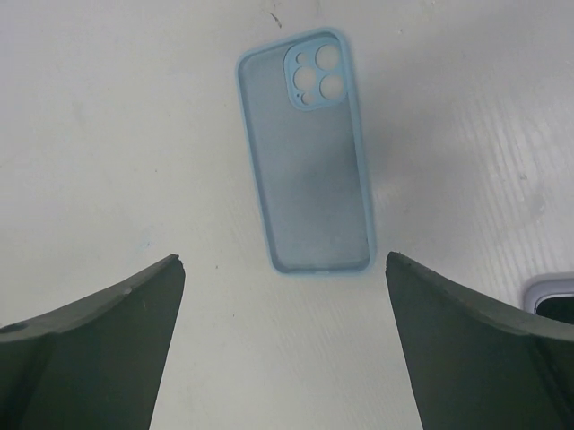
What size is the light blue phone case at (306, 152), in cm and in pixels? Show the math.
True size ~ 16.7 cm
Edge pixels: (289, 38), (326, 273)
Size in pixels = sqrt((326 - 289)**2 + (273 - 38)**2) = 238 px
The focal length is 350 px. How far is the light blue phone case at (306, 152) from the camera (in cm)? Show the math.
Distance from the camera = focal length * true size / size in pixels = 350 * 16.7 / 238 = 24.6 cm
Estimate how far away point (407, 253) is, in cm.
23.7
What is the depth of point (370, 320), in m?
0.259
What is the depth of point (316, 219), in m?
0.256
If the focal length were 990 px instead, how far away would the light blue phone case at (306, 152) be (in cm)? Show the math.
Distance from the camera = focal length * true size / size in pixels = 990 * 16.7 / 238 = 69.5 cm
